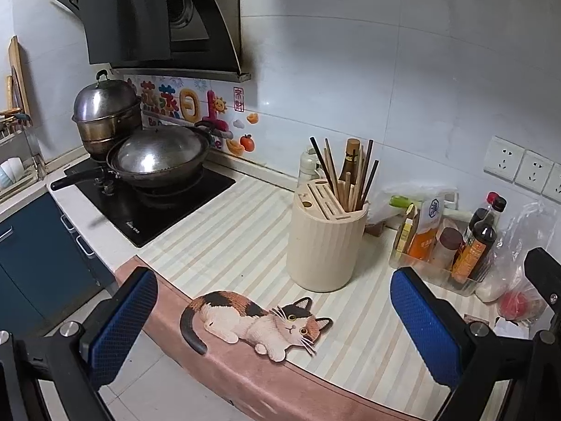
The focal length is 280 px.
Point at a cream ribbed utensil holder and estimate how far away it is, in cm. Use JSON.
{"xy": [325, 236], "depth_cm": 48.8}
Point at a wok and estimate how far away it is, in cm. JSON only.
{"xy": [156, 157], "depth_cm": 75.2}
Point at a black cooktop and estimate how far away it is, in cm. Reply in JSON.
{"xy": [140, 215], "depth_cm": 78.2}
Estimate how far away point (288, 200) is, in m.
0.857
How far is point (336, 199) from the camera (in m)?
0.529
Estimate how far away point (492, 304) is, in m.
0.490
